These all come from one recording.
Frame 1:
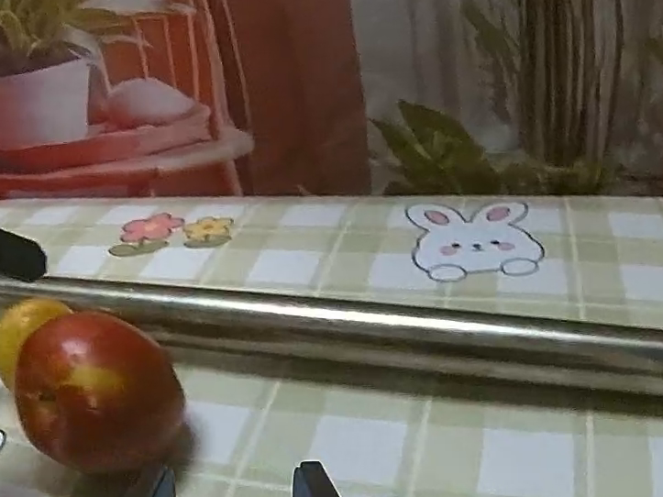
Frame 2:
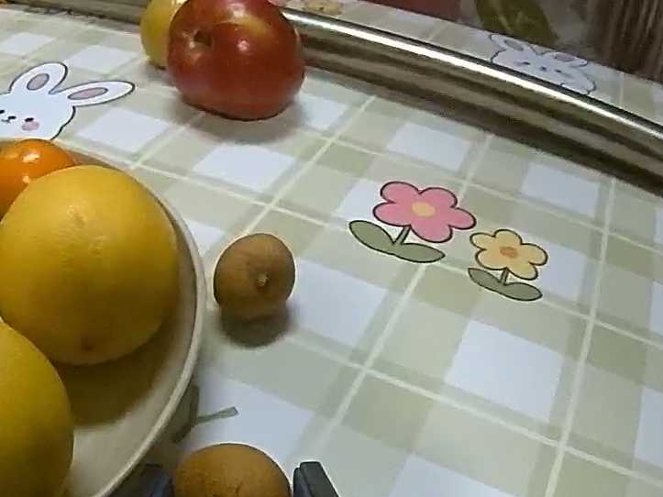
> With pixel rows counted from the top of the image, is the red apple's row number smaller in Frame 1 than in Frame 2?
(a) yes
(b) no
(b)
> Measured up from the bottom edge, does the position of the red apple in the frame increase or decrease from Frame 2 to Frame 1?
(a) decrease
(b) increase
(a)
